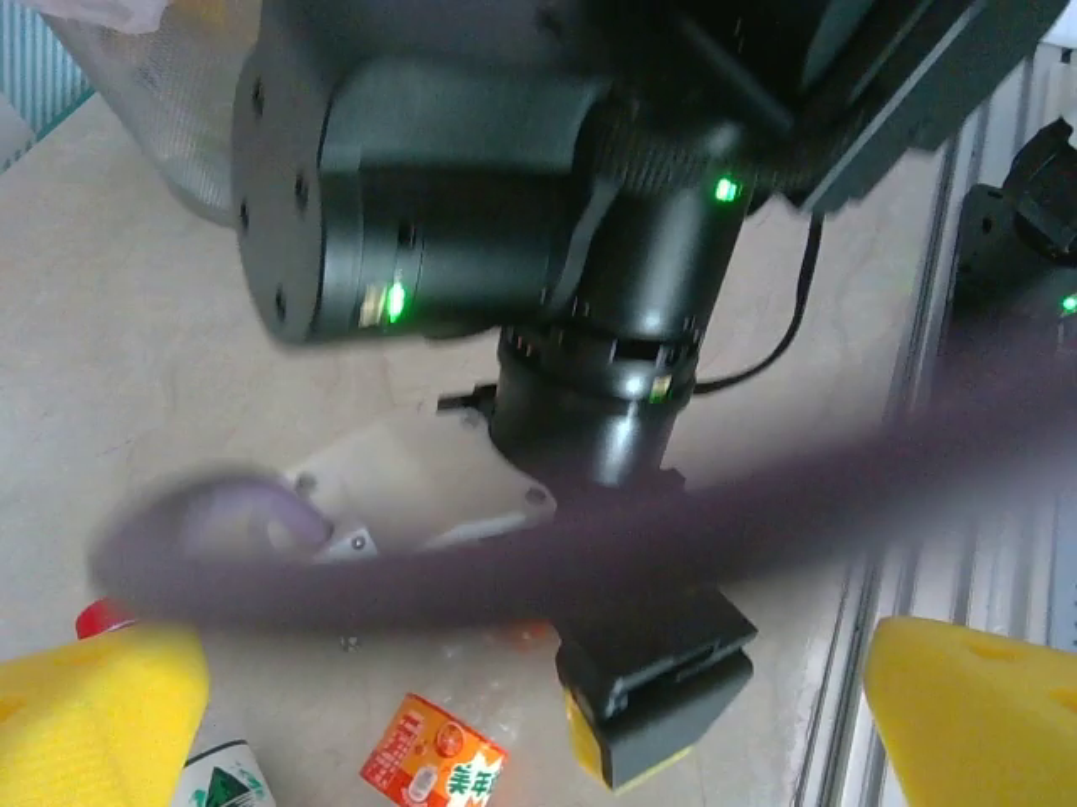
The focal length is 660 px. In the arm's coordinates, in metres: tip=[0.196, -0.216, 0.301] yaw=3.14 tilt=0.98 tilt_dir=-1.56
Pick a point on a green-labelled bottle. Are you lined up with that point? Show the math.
Green-labelled bottle: pixel (221, 780)
Going straight down, the gripper lands at: (544, 747)
Gap right in the picture ≈ -0.140 m
Gap up in the picture ≈ -0.015 m
Picture right, in the arm's axes = (cos(yaw), sin(yaw)) = (cos(3.14), sin(3.14)) = (-1.000, 0.002)
Picture up, in the arm's axes = (-sin(yaw), cos(yaw)) = (-0.002, -1.000)
Move = gap right · picture right + gap up · picture up = -0.140 · (-1.000, 0.002) + (-0.015) · (-0.002, -1.000) = (0.140, 0.015) m
New position = tip + move = (0.196, -0.216) + (0.140, 0.015) = (0.336, -0.201) m
Distance to move = √(0.140² + 0.015²) = 0.141 m
Lined up (within 0.02 m)? 0.141 ≥ 0.02, so no
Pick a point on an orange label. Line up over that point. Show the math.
Orange label: pixel (433, 757)
Going straight down, the gripper lands at: (544, 747)
Gap right in the picture ≈ -0.048 m
Gap up in the picture ≈ -0.006 m
Picture right, in the arm's axes = (cos(yaw), sin(yaw)) = (cos(3.14), sin(3.14)) = (-1.000, 0.002)
Picture up, in the arm's axes = (-sin(yaw), cos(yaw)) = (-0.002, -1.000)
Move = gap right · picture right + gap up · picture up = -0.048 · (-1.000, 0.002) + (-0.006) · (-0.002, -1.000) = (0.048, 0.006) m
New position = tip + move = (0.196, -0.216) + (0.048, 0.006) = (0.244, -0.210) m
Distance to move = √(0.048² + 0.006²) = 0.048 m
Lined up already (within 0.02 m)? 0.048 ≥ 0.02, so no
